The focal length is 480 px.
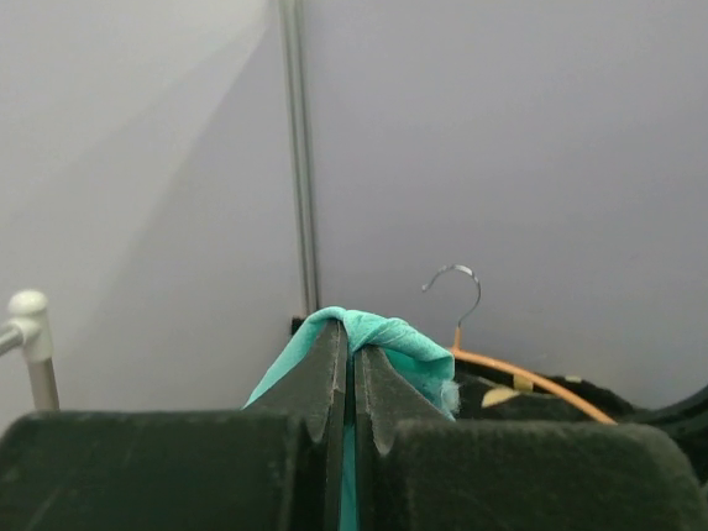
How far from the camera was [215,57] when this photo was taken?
762 millimetres

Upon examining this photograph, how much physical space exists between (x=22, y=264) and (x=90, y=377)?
0.592ft

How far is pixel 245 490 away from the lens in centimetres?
3.1

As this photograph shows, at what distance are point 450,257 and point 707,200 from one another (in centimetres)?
36.9

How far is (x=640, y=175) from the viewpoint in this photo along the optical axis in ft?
2.144

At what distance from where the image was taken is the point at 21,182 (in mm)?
561

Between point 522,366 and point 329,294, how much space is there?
1.317 ft

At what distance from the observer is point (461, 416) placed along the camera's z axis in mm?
676

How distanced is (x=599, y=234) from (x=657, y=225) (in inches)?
2.88

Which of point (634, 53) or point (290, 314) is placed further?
point (290, 314)

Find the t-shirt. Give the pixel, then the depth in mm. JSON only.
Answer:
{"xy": [396, 338], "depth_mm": 127}

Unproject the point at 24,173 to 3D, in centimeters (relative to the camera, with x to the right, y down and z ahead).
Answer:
(-38.8, -10.8, 56.3)

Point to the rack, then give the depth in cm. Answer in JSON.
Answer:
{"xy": [27, 309], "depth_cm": 41.5}

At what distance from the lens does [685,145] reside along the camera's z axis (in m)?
0.619

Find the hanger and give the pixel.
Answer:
(531, 379)

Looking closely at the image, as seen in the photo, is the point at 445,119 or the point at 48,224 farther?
the point at 445,119

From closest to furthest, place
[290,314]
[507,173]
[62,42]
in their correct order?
[62,42] < [507,173] < [290,314]

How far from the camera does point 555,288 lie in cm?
75.0

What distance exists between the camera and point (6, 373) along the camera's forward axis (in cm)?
57.0

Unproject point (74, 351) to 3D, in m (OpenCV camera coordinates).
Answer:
(-0.372, 0.114, 0.634)
